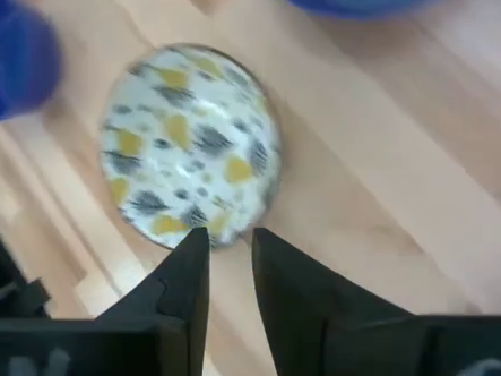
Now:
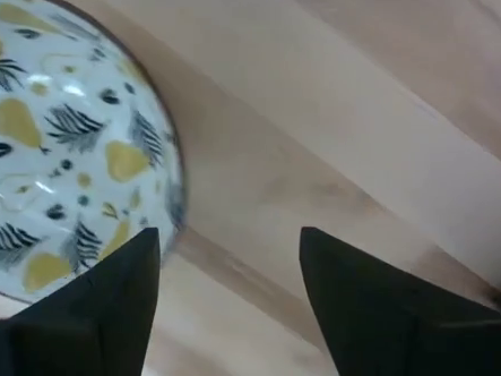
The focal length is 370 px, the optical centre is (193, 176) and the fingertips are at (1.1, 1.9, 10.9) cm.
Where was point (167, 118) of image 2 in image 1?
[280, 145]
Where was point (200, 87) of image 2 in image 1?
[307, 133]
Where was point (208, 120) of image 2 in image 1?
[307, 156]
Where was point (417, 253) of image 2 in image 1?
[448, 296]
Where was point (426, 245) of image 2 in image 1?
[456, 291]
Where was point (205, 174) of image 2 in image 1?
[294, 196]
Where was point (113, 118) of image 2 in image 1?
[240, 141]
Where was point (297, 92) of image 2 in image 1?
[372, 150]
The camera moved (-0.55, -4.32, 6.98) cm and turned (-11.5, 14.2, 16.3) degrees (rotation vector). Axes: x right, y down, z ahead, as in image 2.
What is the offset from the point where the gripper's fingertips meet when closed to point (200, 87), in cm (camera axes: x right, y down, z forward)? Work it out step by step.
In image 1: (307, 133)
Lens distortion: small
Without the rotation = (307, 133) rotated by (11.5, -14.2, -16.3) degrees = (189, 41)
Shift in y = 41 - 87 = -46 px
Pixels from centre = 41 - 176 = -135 px
Depth = (focal length × move down - pixels from centre × move ahead) / shift = (370 × (-4.32) - (-135) × 6.98) / (-46) = (-1598.4 - (-942.3)) / (-46) = -656.1 / (-46) = 14.3 cm
Right of the camera = (x - centre x) × depth / focal length = (200 - 193) × 14.3 / 370 = 0.3 cm
Down from the camera = (y - centre y) × depth / focal length = (87 - 176) × 14.3 / 370 = -3.4 cm
Offset = (right, down, depth) - fingertips = (0.3, -3.4, 14.3) - (1.1, 1.9, 10.9) = (-0.8, -5.3, 3.4) cm
Is that point where the fingertips would close? no
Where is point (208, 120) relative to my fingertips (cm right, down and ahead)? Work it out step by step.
In image 1: (307, 156)
Lens distortion: small
Without the rotation = (307, 156) rotated by (11.5, -14.2, -16.3) degrees = (195, 64)
Shift in y = 64 - 120 = -56 px
Pixels from centre = 64 - 176 = -112 px
Depth = (focal length × move down - pixels from centre × move ahead) / shift = (370 × (-4.32) - (-112) × 6.98) / (-56) = (-1598.4 - (-781.76)) / (-56) = -816.64 / (-56) = 14.6 cm
Right of the camera = (x - centre x) × depth / focal length = (208 - 193) × 14.6 / 370 = 0.6 cm
Down from the camera = (y - centre y) × depth / focal length = (120 - 176) × 14.6 / 370 = -2.2 cm
Offset = (right, down, depth) - fingertips = (0.6, -2.2, 14.6) - (1.1, 1.9, 10.9) = (-0.5, -4.1, 3.7) cm
Is that point where the fingertips would close? no
